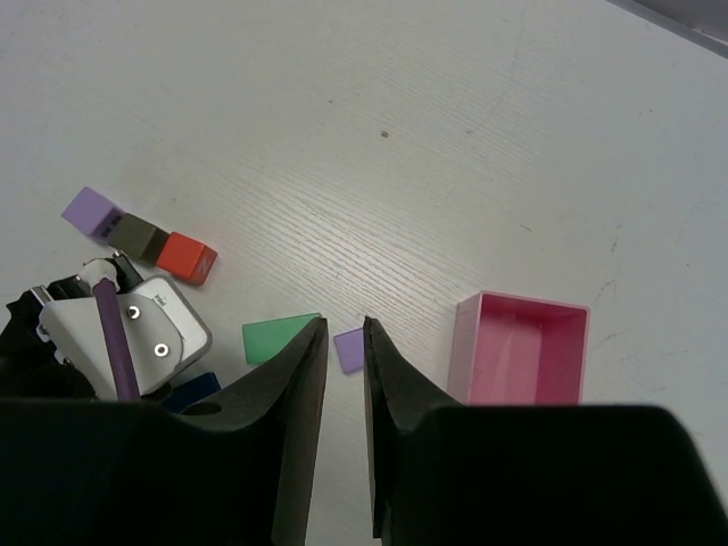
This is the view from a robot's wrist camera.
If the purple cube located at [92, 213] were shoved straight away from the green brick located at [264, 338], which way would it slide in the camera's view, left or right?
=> left
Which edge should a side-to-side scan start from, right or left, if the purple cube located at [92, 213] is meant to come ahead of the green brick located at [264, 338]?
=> left
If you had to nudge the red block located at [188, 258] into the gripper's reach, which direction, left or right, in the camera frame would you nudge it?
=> right
